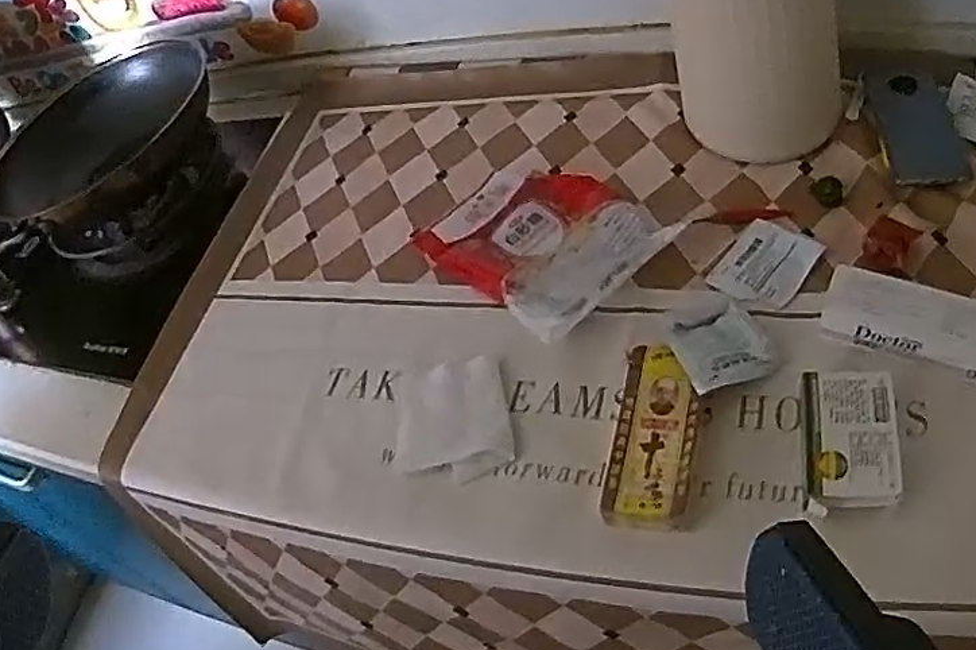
(1) Which edge of the photo, right or left, is the yellow box near (655, 441) nearer to?
(A) right (B) left
Solution: (A)
(2) With 12 o'clock as straight ahead, which is closer to the direction of the yellow box near (655, 441) for a viewer in front of the camera looking back at it: 3 o'clock or 9 o'clock?
(A) 3 o'clock (B) 9 o'clock
Solution: (B)
